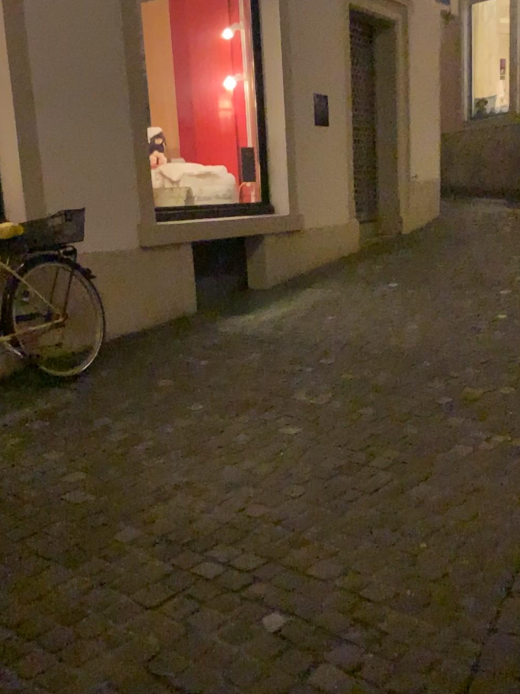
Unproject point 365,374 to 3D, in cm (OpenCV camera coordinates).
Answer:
(57, 15, 454)

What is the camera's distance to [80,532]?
294 centimetres

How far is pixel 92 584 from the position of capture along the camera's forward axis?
2611 millimetres

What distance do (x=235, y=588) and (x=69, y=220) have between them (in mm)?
2996

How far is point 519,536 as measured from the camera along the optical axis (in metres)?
2.73

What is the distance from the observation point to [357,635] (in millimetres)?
2278

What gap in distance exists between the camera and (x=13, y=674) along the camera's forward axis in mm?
2199

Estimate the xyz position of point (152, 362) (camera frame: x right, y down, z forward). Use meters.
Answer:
(-0.64, 0.10, 5.00)

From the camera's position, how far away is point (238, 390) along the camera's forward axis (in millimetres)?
4388

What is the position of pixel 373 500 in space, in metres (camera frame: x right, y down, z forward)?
(0.42, 0.57, 3.06)

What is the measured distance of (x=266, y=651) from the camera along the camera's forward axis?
2.24 meters

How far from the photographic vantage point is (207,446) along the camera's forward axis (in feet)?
12.0

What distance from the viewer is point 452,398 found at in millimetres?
4088

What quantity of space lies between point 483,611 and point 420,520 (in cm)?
58
